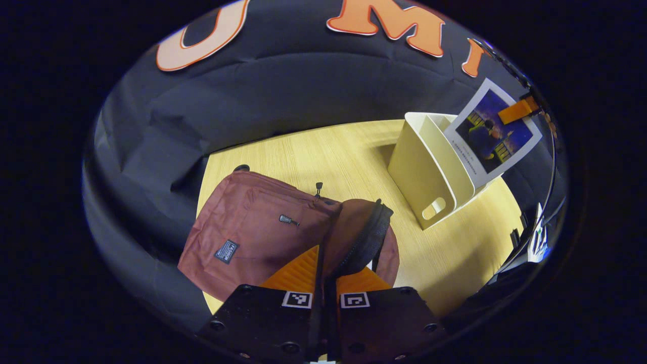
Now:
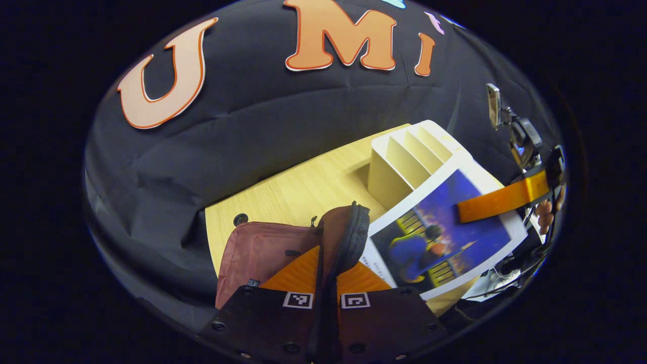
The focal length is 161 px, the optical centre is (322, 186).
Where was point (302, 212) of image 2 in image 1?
[308, 174]
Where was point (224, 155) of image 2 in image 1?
[242, 101]
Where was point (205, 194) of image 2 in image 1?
[214, 140]
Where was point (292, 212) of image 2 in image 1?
[298, 172]
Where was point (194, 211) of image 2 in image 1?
[198, 156]
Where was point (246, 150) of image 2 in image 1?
[266, 100]
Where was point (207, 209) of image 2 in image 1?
[211, 156]
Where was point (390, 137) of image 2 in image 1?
[426, 116]
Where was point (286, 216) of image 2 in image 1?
[290, 177]
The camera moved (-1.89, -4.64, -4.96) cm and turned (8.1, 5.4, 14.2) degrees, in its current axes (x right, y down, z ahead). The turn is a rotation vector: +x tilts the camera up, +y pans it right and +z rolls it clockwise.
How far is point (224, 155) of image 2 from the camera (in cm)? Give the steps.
In image 1: (242, 101)
Lens distortion: too large to triangulate
Estimated depth ≈ 38.8 cm
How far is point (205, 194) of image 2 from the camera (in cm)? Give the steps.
In image 1: (214, 140)
Lens distortion: too large to triangulate
Estimated depth ≈ 45.4 cm
